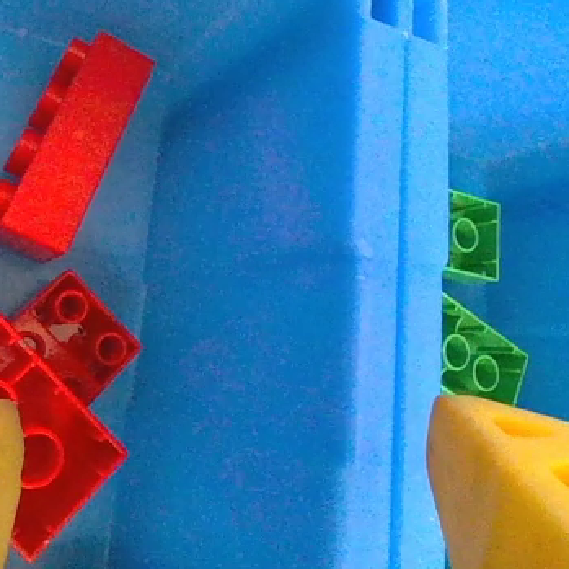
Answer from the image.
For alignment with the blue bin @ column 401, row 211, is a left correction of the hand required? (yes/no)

no

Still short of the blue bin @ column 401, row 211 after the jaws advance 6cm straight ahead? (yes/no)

no

